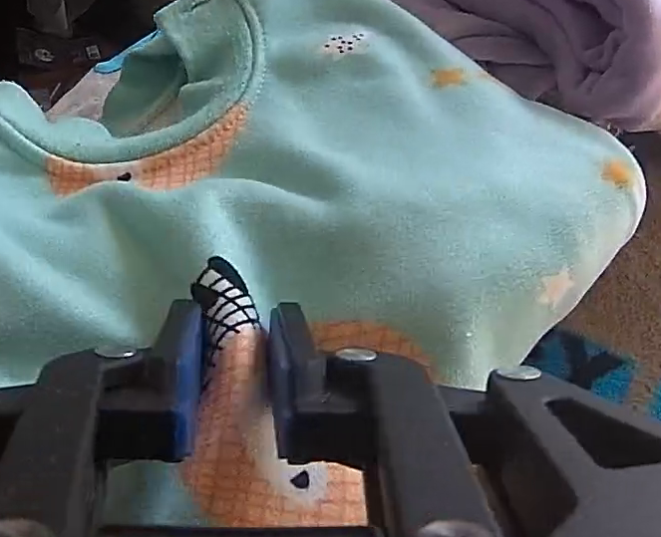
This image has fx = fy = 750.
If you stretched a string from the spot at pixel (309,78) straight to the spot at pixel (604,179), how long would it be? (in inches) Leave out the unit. 3.8
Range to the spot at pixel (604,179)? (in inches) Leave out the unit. 8.3
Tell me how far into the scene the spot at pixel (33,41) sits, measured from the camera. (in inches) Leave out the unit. 48.1
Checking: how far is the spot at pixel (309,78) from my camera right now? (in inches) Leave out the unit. 8.9
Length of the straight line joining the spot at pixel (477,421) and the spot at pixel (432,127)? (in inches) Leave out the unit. 5.1
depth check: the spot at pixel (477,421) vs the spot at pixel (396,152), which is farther spot at pixel (396,152)
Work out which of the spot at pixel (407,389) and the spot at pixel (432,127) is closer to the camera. spot at pixel (407,389)
